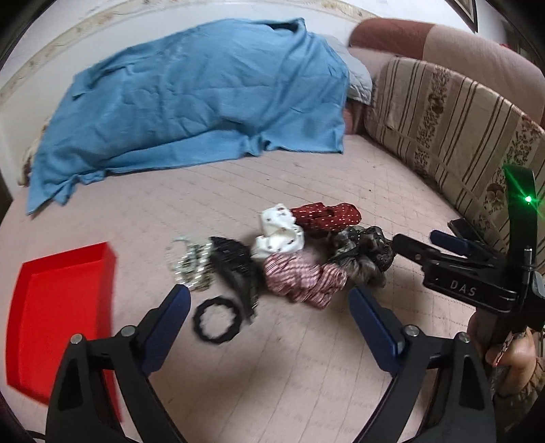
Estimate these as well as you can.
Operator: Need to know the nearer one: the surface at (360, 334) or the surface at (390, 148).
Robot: the surface at (360, 334)
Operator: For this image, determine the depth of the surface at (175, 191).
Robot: approximately 364mm
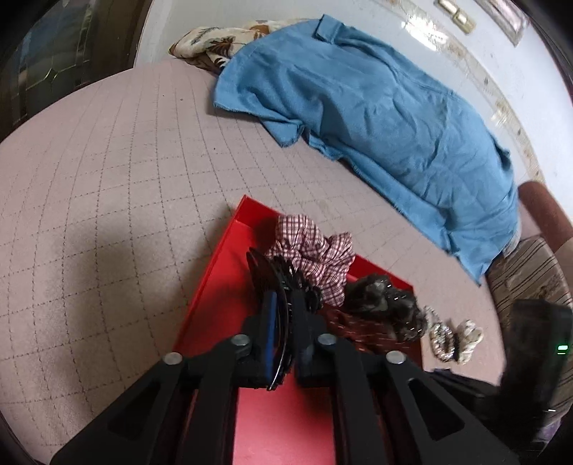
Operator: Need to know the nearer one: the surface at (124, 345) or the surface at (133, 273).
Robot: the surface at (124, 345)
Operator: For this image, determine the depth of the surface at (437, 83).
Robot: approximately 465mm
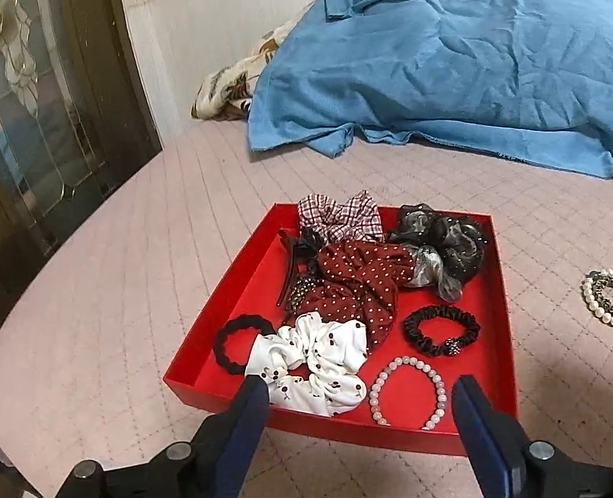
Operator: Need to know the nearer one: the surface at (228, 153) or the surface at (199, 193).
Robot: the surface at (199, 193)
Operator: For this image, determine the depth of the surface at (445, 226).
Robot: approximately 278mm
